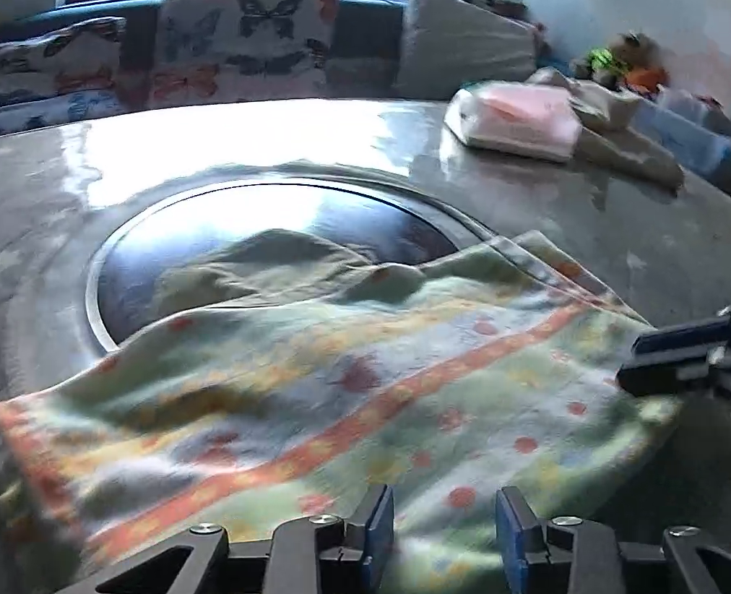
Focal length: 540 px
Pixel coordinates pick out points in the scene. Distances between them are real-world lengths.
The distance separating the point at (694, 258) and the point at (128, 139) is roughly 517 millimetres.
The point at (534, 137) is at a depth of 512 millimetres.
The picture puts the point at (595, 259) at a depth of 360 millimetres.
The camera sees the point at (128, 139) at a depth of 457 millimetres.
